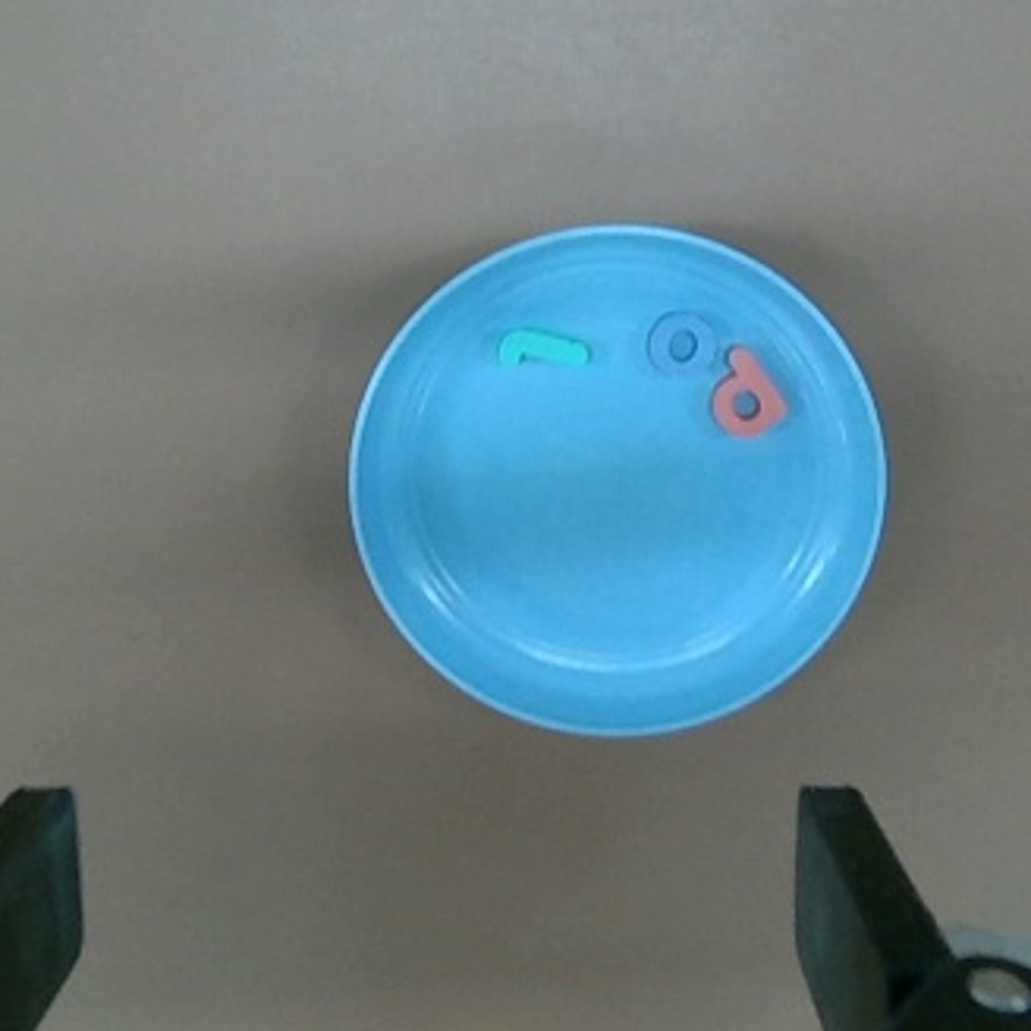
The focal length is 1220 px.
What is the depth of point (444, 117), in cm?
44.7
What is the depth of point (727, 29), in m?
0.438
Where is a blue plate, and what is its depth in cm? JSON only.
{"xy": [617, 463], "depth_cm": 46.4}
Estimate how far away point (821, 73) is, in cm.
44.0
